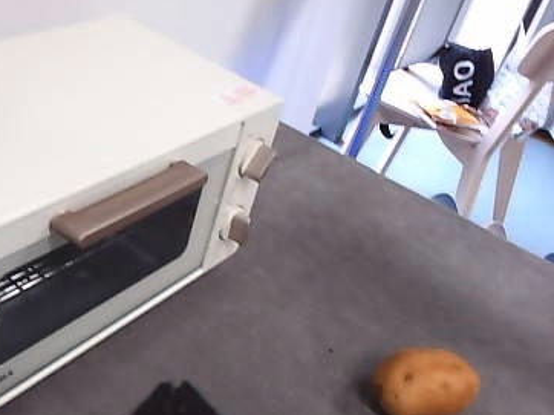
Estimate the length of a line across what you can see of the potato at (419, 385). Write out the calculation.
Real span ~ 9.1 cm
Opposite edges: (372, 385), (479, 385)
Apparent span = 479 - 372 = 107 px
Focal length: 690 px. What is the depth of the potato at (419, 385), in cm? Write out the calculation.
Depth = focal length * real span / apparent span = 690 * 9.1 / 107 = 58.7 cm
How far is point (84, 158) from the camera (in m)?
0.476
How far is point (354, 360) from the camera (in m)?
0.671
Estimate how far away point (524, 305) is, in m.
0.793
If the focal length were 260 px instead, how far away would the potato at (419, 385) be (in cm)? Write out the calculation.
Depth = focal length * real span / apparent span = 260 * 9.1 / 107 = 22.1 cm
